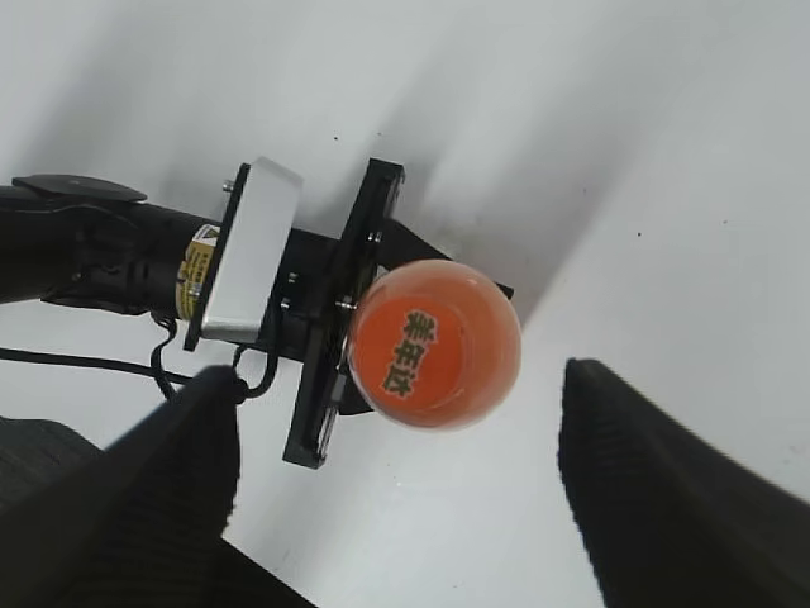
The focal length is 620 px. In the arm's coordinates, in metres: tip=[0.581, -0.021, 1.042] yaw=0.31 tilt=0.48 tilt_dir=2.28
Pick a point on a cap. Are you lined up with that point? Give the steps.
Cap: at (424, 345)
Where the gripper would land: (425, 386)
Error right in the image ≈ -0.001 m
Error up in the image ≈ 0.010 m
Image right, in the arm's axes = (cos(yaw), sin(yaw)) = (cos(0.31), sin(0.31)) = (0.952, 0.305)
Image up, in the arm's axes = (-sin(yaw), cos(yaw)) = (-0.305, 0.952)
Move = error right * image right + error up * image up = -0.001 * (0.952, 0.305) + 0.010 * (-0.305, 0.952) = (-0.004, 0.009) m
Goal = tip + move = (0.581, -0.021) + (-0.004, 0.009) = (0.577, -0.012) m
Distance to move = sqrt((-0.004)^2 + 0.009^2) = 0.010 m
Lined up (within 0.02 m)? 0.010 < 0.02, so yes
